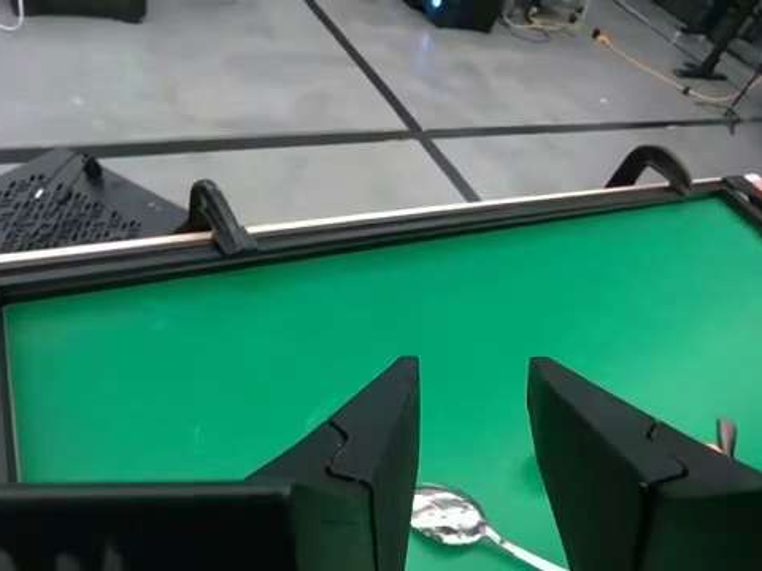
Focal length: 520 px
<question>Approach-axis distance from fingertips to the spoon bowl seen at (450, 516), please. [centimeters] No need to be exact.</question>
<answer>Approximately 14 cm</answer>
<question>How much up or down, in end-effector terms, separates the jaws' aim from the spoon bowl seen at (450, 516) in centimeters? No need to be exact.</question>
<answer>Down: 17 cm</answer>
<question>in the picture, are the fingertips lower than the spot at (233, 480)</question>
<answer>No</answer>
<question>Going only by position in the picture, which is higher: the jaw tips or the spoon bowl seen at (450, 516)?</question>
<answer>The jaw tips</answer>
